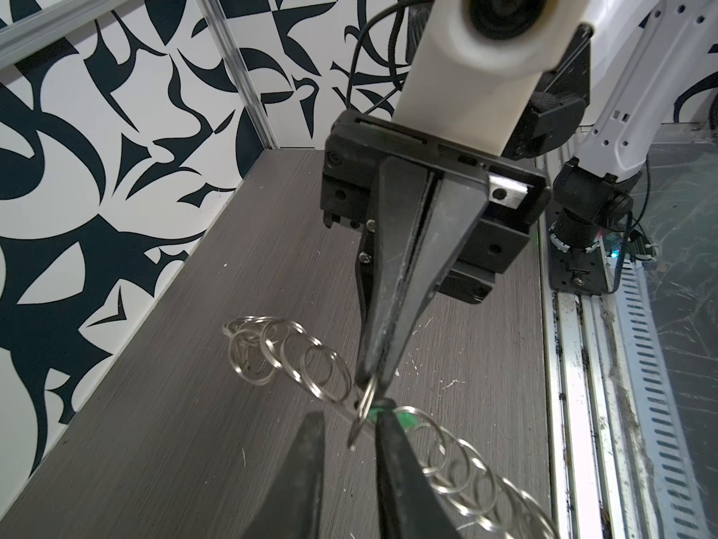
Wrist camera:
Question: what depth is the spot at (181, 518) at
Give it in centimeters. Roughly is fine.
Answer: The spot at (181, 518) sits about 40 cm away.

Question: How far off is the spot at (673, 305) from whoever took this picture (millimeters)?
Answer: 428 mm from the camera.

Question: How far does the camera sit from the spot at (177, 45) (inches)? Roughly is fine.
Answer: About 25 in from the camera.

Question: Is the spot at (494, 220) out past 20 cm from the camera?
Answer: no

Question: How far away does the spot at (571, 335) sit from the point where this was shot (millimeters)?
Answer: 436 mm from the camera.

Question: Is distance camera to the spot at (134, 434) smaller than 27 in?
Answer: yes

